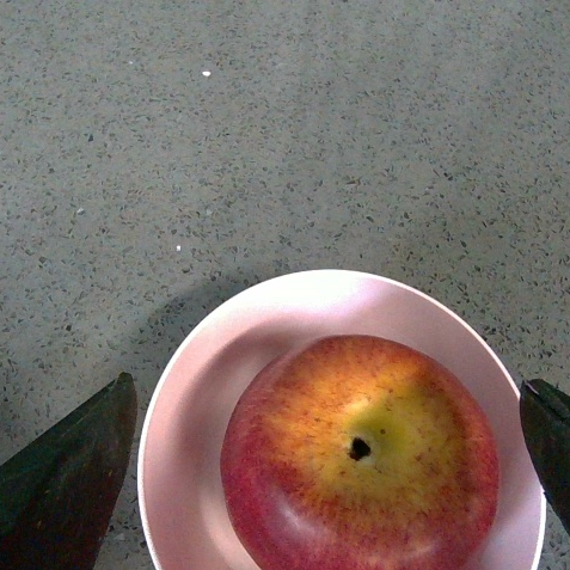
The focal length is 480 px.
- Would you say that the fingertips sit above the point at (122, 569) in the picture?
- Yes.
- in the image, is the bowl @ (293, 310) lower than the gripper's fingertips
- No.
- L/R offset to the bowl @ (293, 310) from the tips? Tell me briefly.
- Around 4 mm left.
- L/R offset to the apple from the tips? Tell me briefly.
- Around 9 mm right.
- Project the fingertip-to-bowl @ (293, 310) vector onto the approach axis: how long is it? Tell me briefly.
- Approx. 63 mm.
